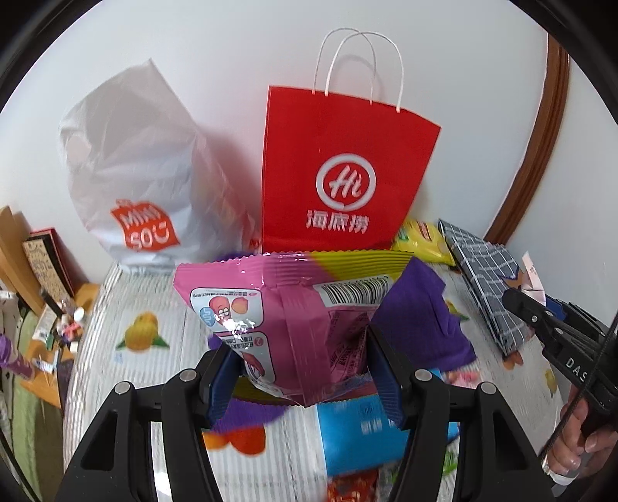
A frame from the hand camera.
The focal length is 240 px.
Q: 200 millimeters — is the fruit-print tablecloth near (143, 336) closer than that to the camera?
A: no
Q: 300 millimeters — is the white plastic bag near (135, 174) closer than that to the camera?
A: yes
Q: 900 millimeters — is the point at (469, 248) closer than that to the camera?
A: yes
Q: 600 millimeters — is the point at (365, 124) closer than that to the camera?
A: yes
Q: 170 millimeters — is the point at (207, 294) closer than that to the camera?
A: yes
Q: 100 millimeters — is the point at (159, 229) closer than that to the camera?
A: no
